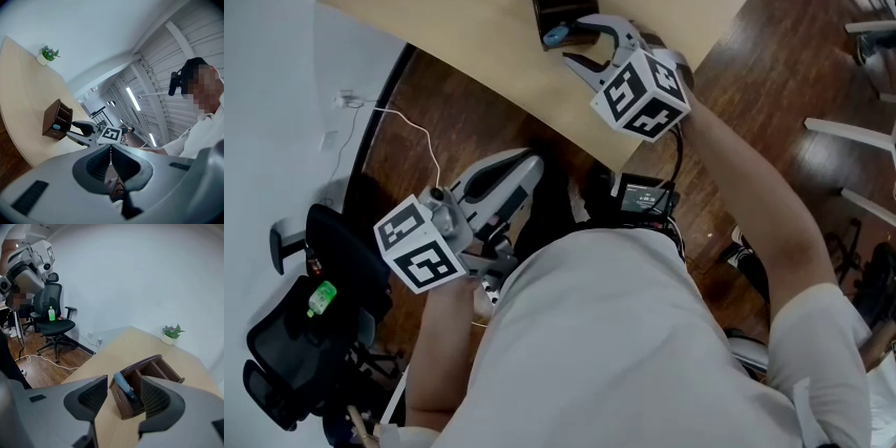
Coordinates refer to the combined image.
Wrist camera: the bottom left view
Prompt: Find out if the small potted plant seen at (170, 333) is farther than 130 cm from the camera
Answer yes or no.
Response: no

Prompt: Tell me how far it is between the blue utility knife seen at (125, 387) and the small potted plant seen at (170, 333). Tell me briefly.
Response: roughly 70.4 cm

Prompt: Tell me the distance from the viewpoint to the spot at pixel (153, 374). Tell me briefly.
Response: Depth: 15.7 cm.

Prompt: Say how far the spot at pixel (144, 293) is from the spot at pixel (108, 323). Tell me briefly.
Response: Around 54.3 cm, point to point.

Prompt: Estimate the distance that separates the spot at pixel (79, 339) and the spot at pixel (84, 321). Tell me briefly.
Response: About 35.4 cm.

